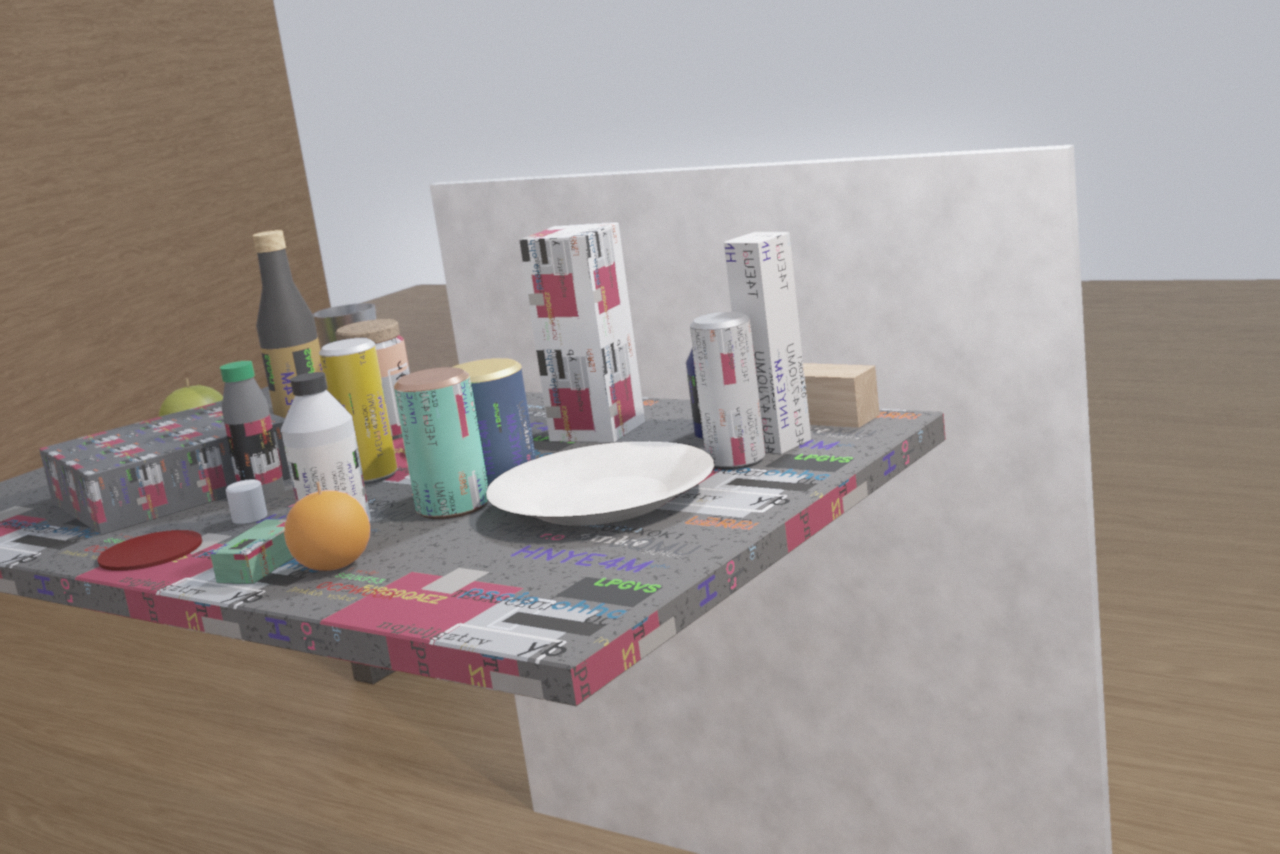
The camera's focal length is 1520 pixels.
Is it the spot at pixel (973, 737) or the spot at pixel (619, 363) that's farther from the camera? Answer in JSON.
=> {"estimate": "spot at pixel (973, 737)"}
Work out how far the cylinder @ (246, 502) is from the box @ (252, 554). (Unit: m) Answer in JSON.
=> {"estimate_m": 0.17}
Please tell me whether the box @ (252, 554) or the bottle @ (283, 323) is farther from the camera. Answer in JSON.
=> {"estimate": "bottle"}
Q: distance between the spot at pixel (842, 387) and the bottle @ (283, 323)? (Unit: m) Answer in JSON.
=> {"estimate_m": 0.58}
